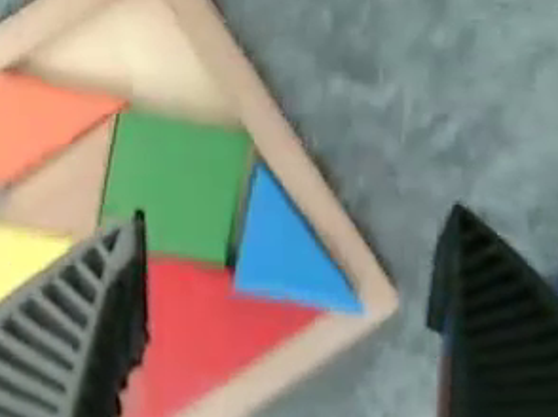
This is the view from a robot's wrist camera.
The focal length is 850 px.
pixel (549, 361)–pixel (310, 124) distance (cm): 14.3
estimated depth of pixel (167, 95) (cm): 22.7
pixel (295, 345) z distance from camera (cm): 23.3
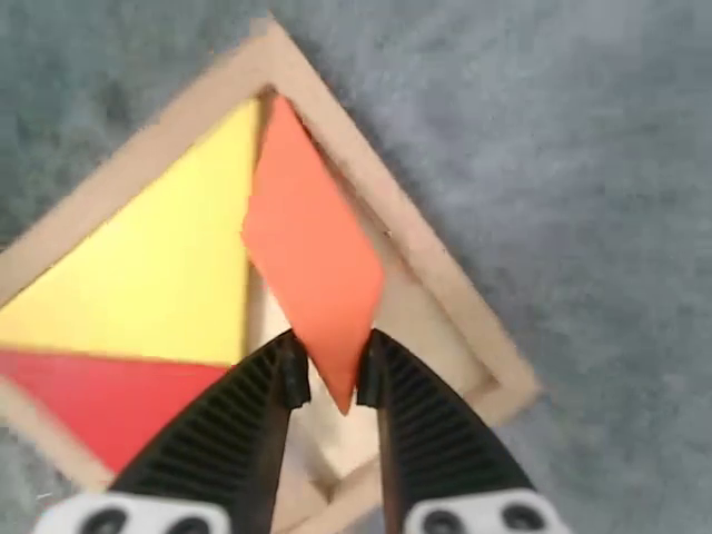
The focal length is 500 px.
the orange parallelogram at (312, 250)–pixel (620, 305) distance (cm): 10.1
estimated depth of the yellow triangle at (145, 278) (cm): 13.0
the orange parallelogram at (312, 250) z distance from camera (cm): 11.7
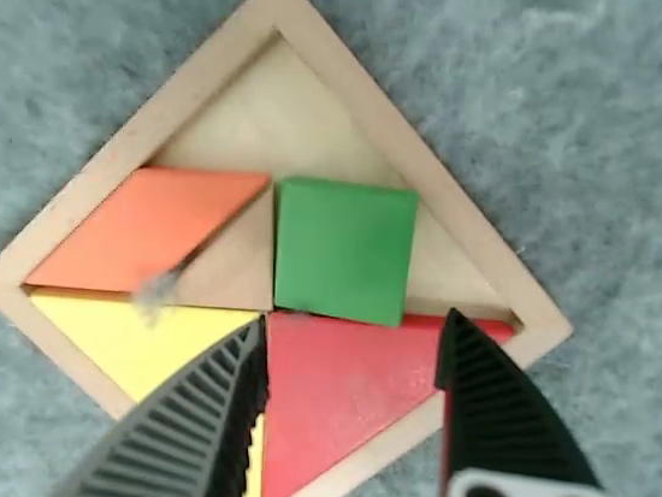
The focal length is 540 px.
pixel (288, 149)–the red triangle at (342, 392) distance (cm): 7.1
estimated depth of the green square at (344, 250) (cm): 14.7
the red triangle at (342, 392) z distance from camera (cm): 15.8
